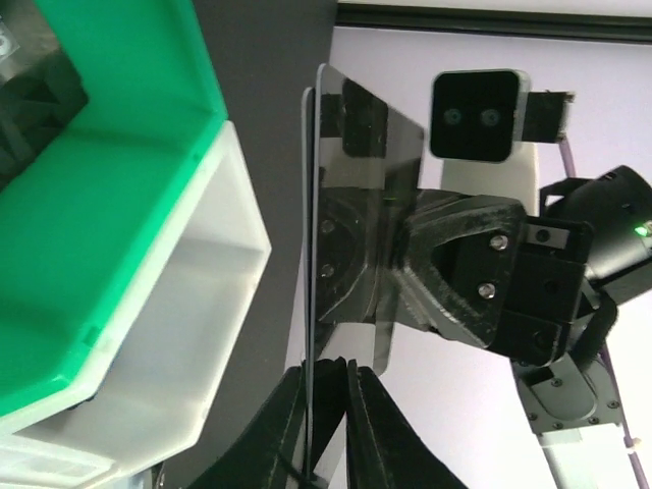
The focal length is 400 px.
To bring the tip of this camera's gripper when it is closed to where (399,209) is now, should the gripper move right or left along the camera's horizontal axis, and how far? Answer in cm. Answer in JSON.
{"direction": "right", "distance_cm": 2.4}

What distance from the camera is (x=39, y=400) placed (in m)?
0.128

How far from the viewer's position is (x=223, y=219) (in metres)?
0.271

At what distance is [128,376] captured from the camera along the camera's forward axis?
24.4 centimetres

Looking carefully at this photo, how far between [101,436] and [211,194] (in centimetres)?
15.2

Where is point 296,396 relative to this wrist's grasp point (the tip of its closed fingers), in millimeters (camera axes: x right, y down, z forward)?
(-6, -5, -21)

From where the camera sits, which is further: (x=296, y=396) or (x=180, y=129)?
(x=180, y=129)

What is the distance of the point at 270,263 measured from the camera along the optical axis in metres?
0.545

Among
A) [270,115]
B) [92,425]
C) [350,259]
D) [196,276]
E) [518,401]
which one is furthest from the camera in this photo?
[518,401]

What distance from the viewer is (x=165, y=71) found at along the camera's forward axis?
178mm

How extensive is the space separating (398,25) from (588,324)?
636mm

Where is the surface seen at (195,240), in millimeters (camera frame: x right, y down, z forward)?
(-96, -5, 292)

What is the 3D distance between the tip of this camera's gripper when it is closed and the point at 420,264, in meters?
0.054

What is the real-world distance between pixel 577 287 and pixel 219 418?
40.8 cm

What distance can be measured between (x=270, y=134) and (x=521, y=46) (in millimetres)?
498

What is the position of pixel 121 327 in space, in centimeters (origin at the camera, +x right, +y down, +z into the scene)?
(-7.7, 3.0, 14.9)

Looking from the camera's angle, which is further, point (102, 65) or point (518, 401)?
point (518, 401)

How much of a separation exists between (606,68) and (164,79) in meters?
0.748

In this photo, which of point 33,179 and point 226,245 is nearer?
point 33,179

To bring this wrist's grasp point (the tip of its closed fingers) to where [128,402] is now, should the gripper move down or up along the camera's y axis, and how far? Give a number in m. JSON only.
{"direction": "down", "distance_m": 0.059}

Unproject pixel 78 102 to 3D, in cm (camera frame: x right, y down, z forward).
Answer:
(-11.9, -7.0, 19.0)

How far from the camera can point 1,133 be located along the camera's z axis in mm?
160

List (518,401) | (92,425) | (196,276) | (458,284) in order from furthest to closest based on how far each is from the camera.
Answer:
1. (518,401)
2. (196,276)
3. (92,425)
4. (458,284)

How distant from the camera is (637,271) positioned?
22.9 cm

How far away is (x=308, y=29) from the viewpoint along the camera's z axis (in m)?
0.546

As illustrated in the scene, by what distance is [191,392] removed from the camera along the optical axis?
0.238 m

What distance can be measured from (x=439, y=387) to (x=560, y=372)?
48.4 cm
